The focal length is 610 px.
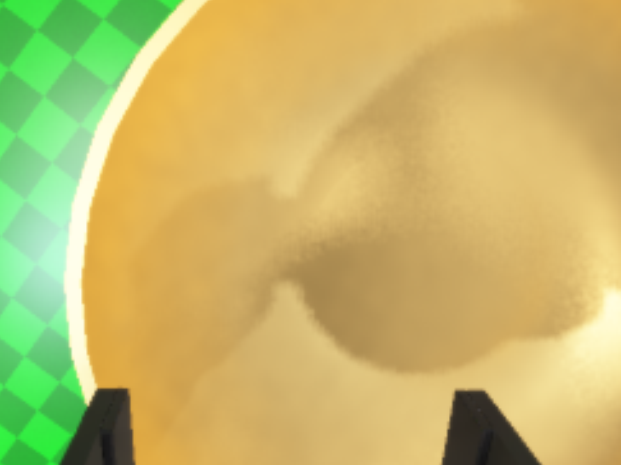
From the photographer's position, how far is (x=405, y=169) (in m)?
0.146

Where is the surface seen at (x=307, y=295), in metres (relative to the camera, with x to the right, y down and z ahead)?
(-0.001, 0.015, 0.148)

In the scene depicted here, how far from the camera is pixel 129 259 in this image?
4.69 inches

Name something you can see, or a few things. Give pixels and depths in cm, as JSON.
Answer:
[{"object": "bowl", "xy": [412, 238], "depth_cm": 14.9}]

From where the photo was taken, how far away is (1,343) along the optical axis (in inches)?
5.61

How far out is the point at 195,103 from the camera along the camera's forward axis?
11.8 cm

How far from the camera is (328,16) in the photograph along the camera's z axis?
123 millimetres

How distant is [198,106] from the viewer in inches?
4.69

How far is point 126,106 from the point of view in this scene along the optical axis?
3.92 inches

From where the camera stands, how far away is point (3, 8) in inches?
4.99

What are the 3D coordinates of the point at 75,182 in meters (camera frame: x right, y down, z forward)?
(-0.056, -0.013, 0.138)
